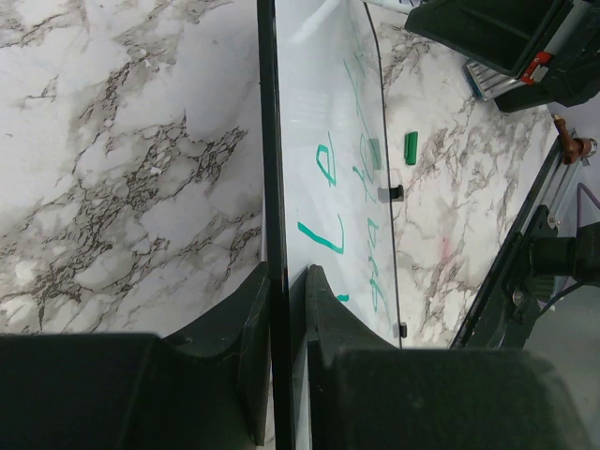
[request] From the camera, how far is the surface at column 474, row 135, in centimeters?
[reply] Roughly 54.5 centimeters.
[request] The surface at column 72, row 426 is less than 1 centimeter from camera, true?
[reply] no
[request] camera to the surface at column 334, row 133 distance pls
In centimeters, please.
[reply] Estimated at 21.0 centimeters.
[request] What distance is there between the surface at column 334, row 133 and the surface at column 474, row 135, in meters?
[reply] Roughly 0.421 meters.
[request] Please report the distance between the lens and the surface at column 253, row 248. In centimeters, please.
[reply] The surface at column 253, row 248 sits about 33.3 centimeters away.
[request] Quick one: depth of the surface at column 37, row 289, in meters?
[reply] Estimated at 0.243 meters.
